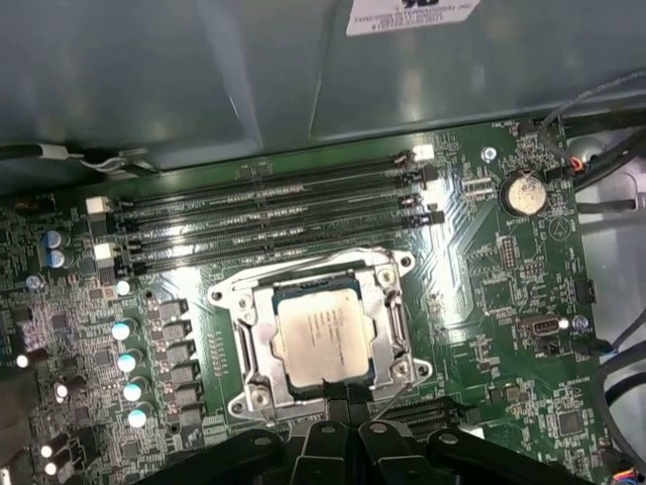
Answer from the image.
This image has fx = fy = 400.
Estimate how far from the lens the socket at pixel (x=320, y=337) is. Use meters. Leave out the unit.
0.193
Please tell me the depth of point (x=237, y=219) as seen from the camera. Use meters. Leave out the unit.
0.195
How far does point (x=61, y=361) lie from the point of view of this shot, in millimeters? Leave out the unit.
191
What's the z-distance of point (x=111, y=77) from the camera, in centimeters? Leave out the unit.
10.4
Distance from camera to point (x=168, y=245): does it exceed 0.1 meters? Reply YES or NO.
YES
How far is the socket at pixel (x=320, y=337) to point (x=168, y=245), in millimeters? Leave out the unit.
86
